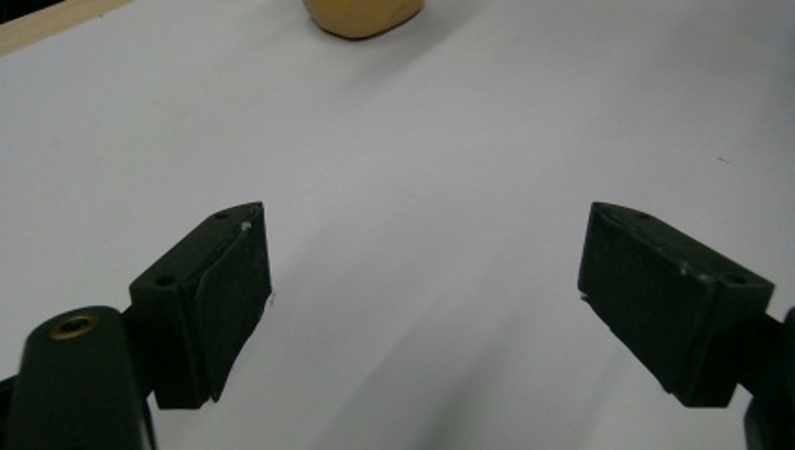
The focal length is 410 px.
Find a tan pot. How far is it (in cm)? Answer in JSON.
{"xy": [355, 19], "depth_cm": 24.6}
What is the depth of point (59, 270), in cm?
16.5
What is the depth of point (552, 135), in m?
0.206
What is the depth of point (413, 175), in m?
0.192
